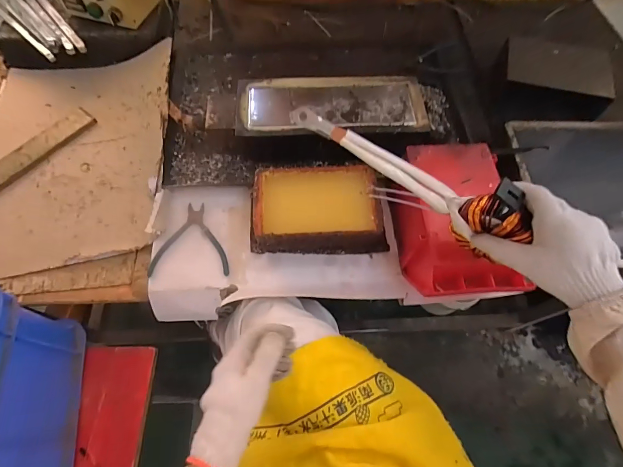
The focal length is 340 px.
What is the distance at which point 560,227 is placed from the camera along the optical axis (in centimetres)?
32.8

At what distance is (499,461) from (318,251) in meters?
1.13

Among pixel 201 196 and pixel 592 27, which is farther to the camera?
pixel 592 27

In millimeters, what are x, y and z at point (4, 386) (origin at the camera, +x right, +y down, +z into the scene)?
(-371, 185, 415)

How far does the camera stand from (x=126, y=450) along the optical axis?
51.7 centimetres

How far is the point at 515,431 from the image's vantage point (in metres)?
1.22

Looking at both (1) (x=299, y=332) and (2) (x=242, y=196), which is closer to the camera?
(1) (x=299, y=332)

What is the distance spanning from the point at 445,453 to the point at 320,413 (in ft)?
0.52

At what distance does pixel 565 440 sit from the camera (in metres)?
1.18

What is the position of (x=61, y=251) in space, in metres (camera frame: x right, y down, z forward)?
(-0.446, 0.032, 0.613)

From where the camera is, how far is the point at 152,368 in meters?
0.57

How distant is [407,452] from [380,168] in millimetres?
331

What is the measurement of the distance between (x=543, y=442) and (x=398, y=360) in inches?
22.07

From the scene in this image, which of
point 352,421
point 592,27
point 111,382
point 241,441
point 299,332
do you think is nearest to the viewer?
point 241,441

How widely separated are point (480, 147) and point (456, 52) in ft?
1.47

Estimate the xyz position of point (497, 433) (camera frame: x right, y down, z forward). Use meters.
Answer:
(0.655, 0.704, 1.213)

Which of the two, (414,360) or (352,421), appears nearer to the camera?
(352,421)

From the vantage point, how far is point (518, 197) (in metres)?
0.35

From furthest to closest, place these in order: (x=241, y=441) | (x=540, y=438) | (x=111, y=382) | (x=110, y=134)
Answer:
(x=540, y=438), (x=110, y=134), (x=111, y=382), (x=241, y=441)

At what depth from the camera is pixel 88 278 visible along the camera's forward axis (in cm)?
59.0

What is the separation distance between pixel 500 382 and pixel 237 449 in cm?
127.2

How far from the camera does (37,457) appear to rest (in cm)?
45.7

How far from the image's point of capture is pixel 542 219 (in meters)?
0.34
